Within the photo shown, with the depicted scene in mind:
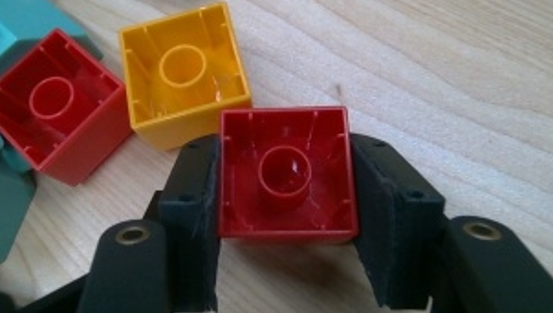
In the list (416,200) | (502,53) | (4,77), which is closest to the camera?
(416,200)

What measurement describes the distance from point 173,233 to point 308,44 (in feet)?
0.277

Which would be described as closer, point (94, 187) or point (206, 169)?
point (206, 169)

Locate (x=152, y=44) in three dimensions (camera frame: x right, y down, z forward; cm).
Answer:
(-3.5, -3.2, 10.9)

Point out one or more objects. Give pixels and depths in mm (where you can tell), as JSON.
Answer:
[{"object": "small red brick", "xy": [284, 174]}, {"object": "yellow brick", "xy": [182, 72], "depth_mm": 109}]

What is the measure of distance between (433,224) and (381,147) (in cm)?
2.2

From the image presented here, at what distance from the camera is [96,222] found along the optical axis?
11.5cm

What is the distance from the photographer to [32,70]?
0.109m

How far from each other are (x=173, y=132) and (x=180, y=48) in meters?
0.023

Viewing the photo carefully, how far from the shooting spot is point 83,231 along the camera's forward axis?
115 mm

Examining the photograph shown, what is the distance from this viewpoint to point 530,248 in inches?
4.32

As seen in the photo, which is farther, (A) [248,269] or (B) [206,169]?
(A) [248,269]

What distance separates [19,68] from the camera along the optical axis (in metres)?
0.106

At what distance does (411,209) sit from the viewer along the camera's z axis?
6.9cm

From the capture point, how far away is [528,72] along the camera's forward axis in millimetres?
124

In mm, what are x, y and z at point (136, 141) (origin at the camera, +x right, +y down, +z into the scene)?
(-44, -5, 123)

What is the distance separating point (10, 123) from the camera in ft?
0.346

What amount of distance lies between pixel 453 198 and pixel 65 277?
11.2cm
